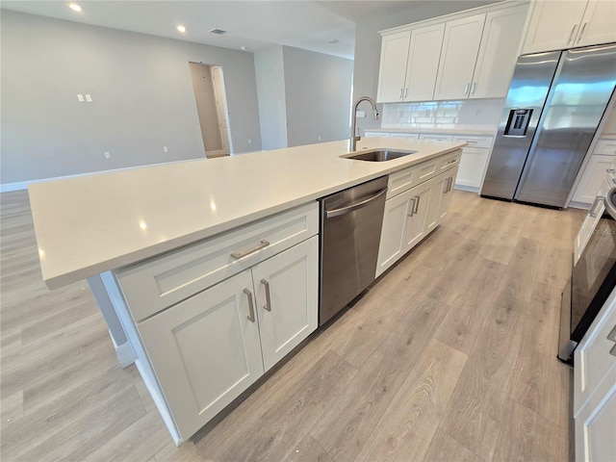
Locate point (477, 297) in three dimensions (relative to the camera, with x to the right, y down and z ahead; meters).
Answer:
(1.18, 0.47, 1.74)

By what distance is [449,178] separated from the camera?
2.41 meters

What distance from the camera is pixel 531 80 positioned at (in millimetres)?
2896

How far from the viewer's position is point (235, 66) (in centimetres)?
628

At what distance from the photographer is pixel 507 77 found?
126 inches

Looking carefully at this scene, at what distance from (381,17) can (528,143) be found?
309cm

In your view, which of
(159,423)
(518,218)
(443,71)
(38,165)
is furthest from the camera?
(38,165)

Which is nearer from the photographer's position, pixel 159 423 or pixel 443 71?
pixel 159 423

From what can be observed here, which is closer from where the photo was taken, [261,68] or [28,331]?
[28,331]

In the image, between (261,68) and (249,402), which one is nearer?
(249,402)

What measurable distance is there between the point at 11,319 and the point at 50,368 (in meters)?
0.69

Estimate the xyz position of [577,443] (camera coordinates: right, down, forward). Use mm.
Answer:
(974, 766, 902)

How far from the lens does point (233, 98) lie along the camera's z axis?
643 cm

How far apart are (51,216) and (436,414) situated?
163 cm

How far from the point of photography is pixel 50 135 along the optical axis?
14.2ft

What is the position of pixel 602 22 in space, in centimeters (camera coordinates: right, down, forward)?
(292, -207, 248)

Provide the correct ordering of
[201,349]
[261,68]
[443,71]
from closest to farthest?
1. [201,349]
2. [443,71]
3. [261,68]

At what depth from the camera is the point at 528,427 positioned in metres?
1.02

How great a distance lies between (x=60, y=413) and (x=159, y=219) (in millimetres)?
1113

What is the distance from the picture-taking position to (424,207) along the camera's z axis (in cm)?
212

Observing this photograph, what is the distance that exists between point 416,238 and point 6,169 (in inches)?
248

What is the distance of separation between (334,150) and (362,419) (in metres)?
1.74

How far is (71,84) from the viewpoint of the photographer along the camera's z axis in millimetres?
4387
